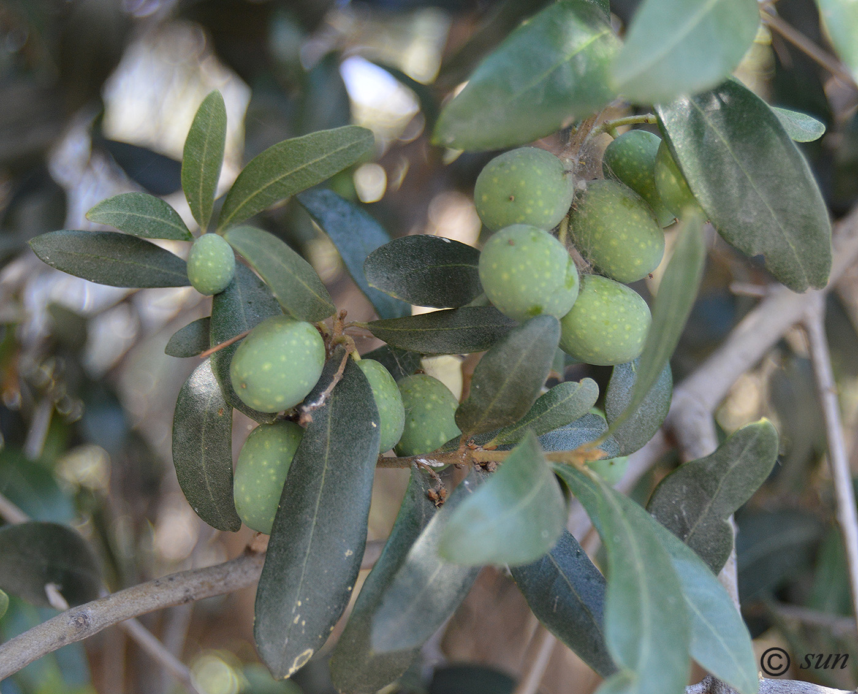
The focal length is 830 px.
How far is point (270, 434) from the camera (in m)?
0.163
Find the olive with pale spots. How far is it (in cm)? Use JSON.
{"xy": [263, 472], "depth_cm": 16.0}
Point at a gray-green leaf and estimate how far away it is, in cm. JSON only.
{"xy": [205, 449], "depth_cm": 17.2}
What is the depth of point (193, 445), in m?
0.172
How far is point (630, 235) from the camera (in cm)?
16.0
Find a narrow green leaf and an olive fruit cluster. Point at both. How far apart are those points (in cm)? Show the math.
Narrow green leaf: at (320, 524), depth ≈ 15.0 cm
Olive fruit cluster: at (594, 233), depth ≈ 16.3 cm
Gap across the image ≈ 7.5 cm
Depth gap = 16.3 - 15.0 = 1.3 cm
Total distance = √(gap across the image² + depth gap²) = √(7.5² + 1.3²) = 7.6 cm
